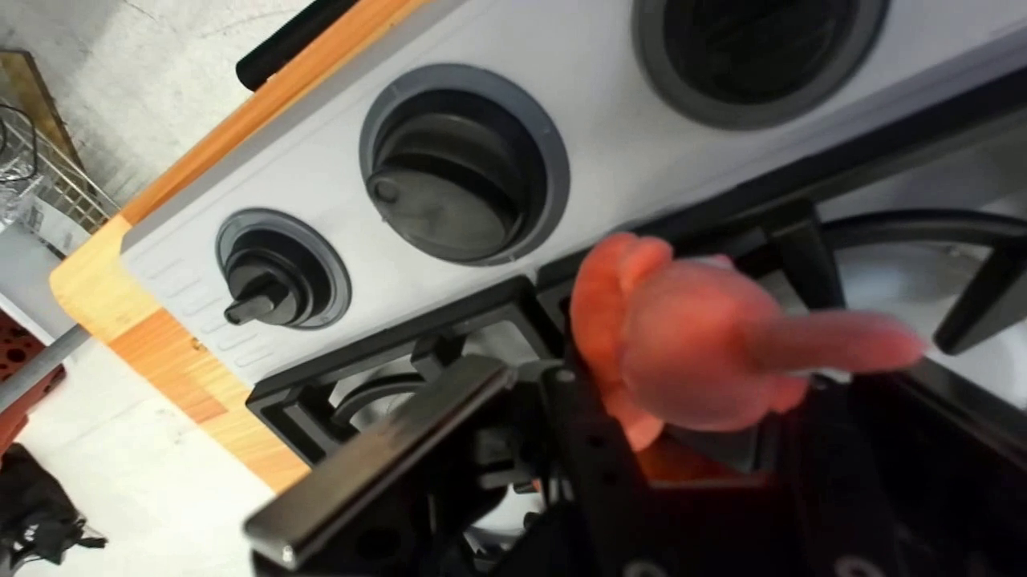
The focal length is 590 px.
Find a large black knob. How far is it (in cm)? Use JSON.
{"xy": [448, 192], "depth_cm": 14.4}
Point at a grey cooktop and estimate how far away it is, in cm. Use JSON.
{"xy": [602, 160], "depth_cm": 15.0}
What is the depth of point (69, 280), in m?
0.256
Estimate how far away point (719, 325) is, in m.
0.112
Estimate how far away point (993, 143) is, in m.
0.122
